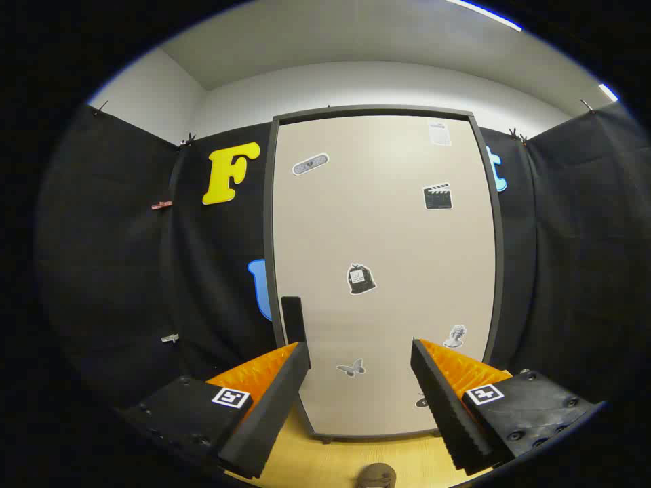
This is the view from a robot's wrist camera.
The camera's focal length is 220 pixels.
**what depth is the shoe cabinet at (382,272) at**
30.3 centimeters

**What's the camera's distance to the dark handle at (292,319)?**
32.7 centimeters

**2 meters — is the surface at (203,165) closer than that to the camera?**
yes

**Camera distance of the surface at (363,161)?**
31.7 centimeters

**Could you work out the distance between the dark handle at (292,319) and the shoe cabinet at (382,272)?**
16.3 centimeters

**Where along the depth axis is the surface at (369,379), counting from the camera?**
30.1 centimeters

